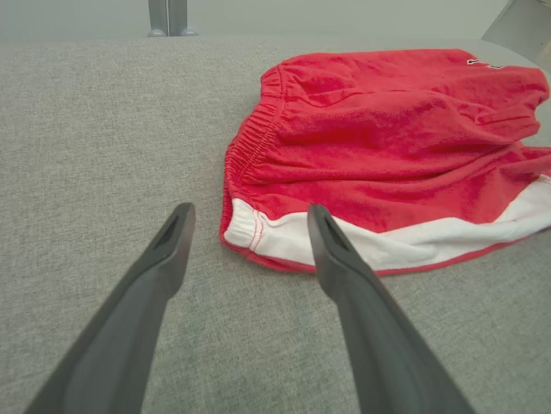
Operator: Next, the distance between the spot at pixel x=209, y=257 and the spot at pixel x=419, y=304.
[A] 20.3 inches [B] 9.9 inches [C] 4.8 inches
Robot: C
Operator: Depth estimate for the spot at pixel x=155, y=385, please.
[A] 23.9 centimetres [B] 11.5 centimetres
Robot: B
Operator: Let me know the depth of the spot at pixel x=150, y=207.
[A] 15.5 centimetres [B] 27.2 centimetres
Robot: A
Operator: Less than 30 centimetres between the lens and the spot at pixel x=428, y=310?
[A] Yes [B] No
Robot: A
